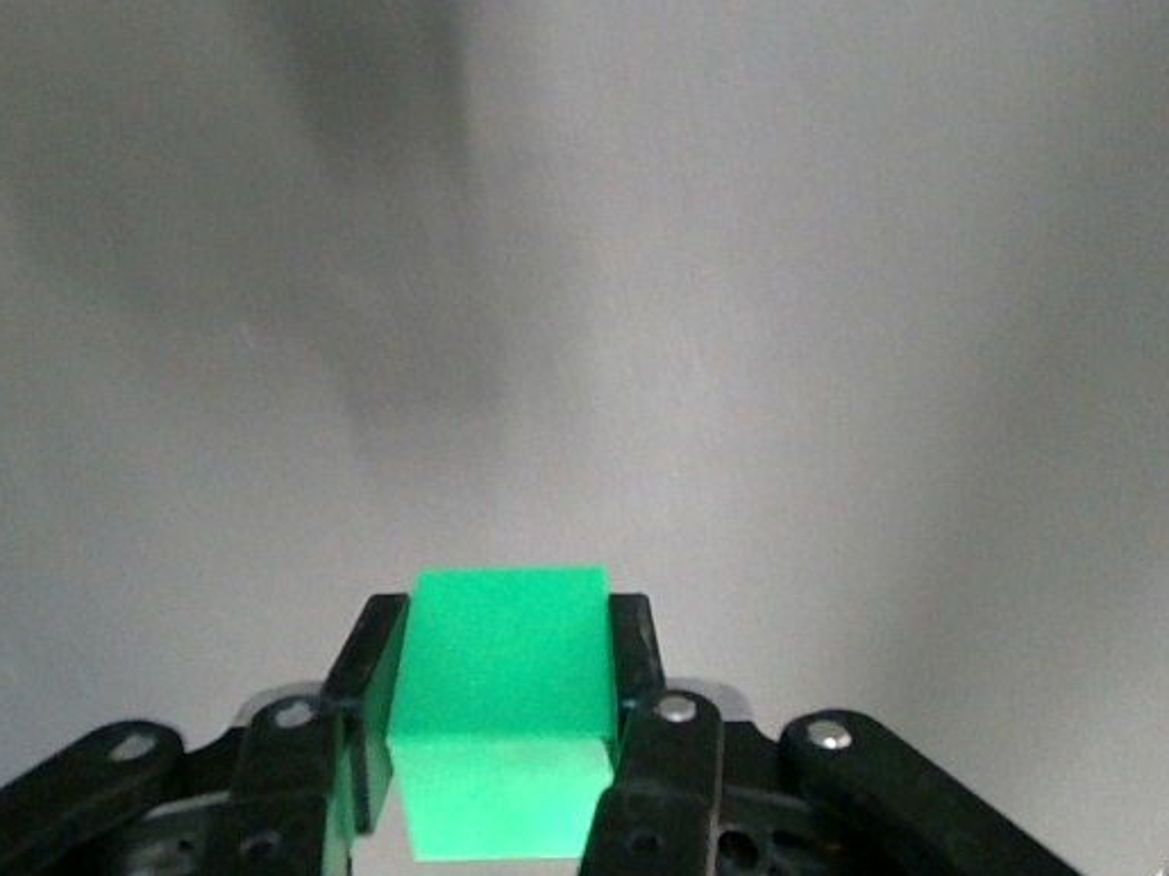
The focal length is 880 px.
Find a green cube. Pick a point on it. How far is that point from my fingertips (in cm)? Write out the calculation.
Where the fingertips would meet: pixel (510, 682), depth ≈ 16.4 cm
Green cube: pixel (500, 736), depth ≈ 12.4 cm
Ahead = object depth - fingertip depth = 12.4 - 16.4 = -4.0 cm
Right of the fingertips ≈ 0.1 cm
Down from the fingertips ≈ -0.8 cm
Total distance = √(ahead² + right² + down²) = √((-4.0)² + 0.1² + (-0.8)²) = 4.1 cm
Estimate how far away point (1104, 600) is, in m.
0.335
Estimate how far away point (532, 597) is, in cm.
14.6
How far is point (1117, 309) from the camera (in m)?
0.255
